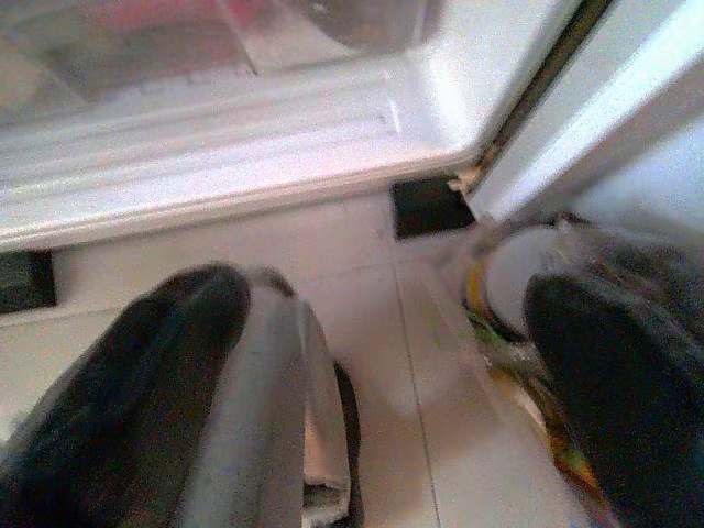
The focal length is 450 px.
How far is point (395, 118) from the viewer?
1.443 ft

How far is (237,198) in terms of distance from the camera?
45.4 centimetres

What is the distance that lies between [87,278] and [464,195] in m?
0.459

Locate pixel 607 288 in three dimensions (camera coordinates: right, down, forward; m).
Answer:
(0.047, 0.006, 0.080)

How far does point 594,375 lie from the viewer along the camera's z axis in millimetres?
78

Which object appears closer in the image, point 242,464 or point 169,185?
point 242,464

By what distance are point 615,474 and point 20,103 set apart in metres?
0.547

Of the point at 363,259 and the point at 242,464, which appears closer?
the point at 242,464

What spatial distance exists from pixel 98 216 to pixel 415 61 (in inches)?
14.05

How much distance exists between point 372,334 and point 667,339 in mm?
486

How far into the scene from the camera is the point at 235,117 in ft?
1.475

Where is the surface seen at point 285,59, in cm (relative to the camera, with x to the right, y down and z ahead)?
(-6.1, -19.3, 43.8)

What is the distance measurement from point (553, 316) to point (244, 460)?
0.227ft

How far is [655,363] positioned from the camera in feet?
0.210

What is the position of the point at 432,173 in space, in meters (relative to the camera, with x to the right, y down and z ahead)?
(0.090, -0.088, 0.473)

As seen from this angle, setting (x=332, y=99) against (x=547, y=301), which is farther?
(x=332, y=99)

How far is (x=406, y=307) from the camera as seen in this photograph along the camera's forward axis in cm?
54.1

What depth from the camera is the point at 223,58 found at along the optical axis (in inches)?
16.70

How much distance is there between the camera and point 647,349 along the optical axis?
0.065 metres

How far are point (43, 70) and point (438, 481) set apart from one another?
581mm

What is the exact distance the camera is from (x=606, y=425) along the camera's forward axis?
0.075 m
